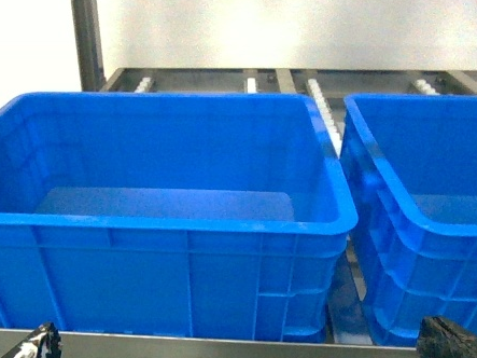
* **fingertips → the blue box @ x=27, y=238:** 33.4 cm
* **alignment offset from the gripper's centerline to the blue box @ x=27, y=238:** left by 16.6 cm and down by 12.7 cm
